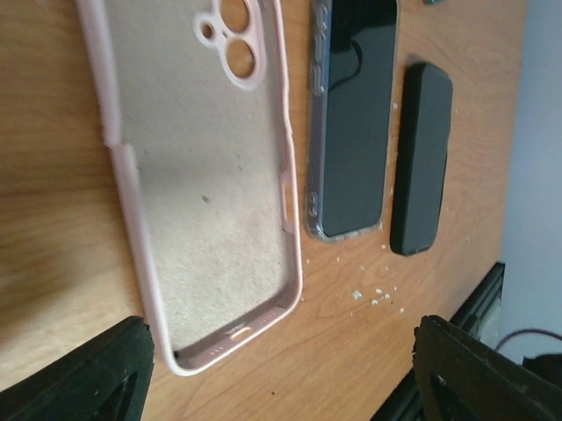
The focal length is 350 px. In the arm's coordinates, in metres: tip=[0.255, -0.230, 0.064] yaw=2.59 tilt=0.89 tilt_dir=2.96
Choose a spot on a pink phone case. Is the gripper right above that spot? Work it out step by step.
Pink phone case: at (202, 175)
Where the gripper would land: (172, 287)
Error right in the picture ≈ 0.016 m
Error up in the picture ≈ 0.043 m
Picture right, in the arm's axes = (cos(yaw), sin(yaw)) = (cos(2.59), sin(2.59)) = (-0.852, 0.524)
Picture up, in the arm's axes = (-sin(yaw), cos(yaw)) = (-0.524, -0.852)
Move = error right * picture right + error up * picture up = 0.016 * (-0.852, 0.524) + 0.043 * (-0.524, -0.852) = (-0.036, -0.028) m
Goal = tip + move = (0.255, -0.230) + (-0.036, -0.028) = (0.219, -0.258) m
Length of the move = sqrt((-0.036)^2 + (-0.028)^2) = 0.046 m
Lined up (within 0.02 m)? 0.046 >= 0.02, so no
